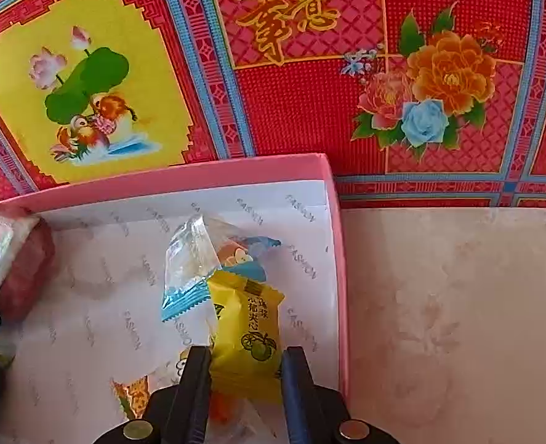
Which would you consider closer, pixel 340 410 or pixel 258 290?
pixel 340 410

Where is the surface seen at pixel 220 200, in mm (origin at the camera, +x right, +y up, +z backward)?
(-28, 12, -199)

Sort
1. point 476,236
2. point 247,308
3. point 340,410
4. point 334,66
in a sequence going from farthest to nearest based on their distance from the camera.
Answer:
point 476,236 > point 334,66 > point 247,308 > point 340,410

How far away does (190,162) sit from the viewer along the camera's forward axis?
19.1 centimetres

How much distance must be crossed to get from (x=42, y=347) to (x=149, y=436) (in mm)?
135

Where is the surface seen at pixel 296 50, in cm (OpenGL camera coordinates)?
(1.0, 7.0, -14.3)

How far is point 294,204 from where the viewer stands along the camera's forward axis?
0.192 metres

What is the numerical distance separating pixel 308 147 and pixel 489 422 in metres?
0.144

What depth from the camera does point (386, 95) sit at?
0.153 meters

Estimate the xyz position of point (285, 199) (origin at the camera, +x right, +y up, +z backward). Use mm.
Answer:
(6, 12, -192)

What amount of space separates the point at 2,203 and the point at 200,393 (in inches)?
8.39

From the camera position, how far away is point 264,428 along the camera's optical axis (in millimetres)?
122

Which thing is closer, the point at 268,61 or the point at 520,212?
the point at 268,61

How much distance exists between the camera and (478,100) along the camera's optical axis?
0.146 metres

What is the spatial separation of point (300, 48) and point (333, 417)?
0.433 feet

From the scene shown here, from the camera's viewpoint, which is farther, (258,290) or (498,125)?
(498,125)

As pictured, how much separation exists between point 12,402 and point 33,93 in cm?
16.0

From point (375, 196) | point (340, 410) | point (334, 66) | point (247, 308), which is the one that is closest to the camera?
point (340, 410)

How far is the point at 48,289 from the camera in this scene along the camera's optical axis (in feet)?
0.618

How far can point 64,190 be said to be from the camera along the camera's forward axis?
0.204 m

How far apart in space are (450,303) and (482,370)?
0.033 meters

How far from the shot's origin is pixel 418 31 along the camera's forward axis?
0.129m

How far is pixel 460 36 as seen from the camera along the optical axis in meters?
0.127
